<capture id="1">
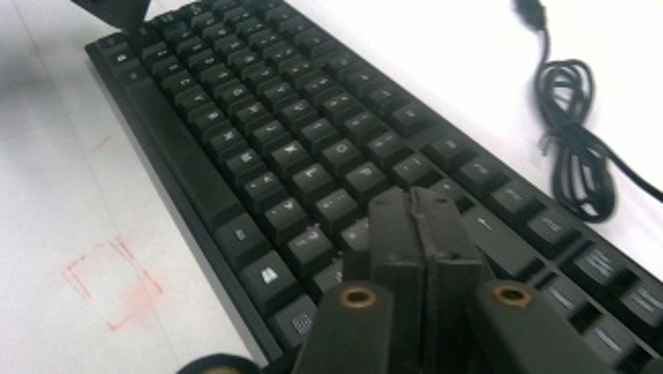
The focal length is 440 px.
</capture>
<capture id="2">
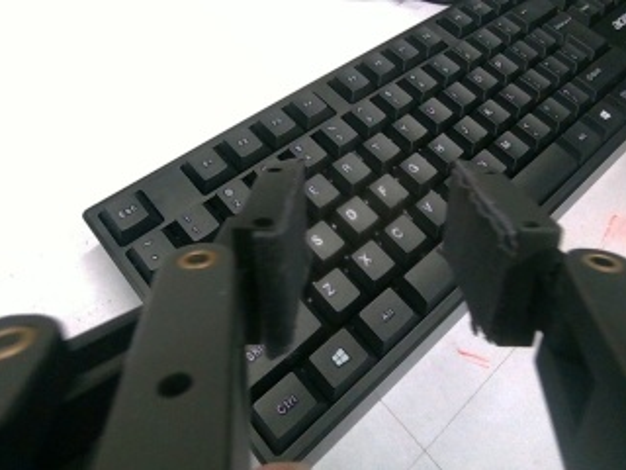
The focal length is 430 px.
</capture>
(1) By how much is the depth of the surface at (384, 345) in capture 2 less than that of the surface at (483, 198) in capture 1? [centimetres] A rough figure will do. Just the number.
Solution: 3
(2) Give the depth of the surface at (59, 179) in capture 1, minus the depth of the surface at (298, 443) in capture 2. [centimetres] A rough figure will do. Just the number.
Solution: 10
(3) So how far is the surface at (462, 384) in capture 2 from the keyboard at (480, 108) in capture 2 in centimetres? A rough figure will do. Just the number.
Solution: 13
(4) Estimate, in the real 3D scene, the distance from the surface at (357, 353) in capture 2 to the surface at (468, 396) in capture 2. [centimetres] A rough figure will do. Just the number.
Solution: 5
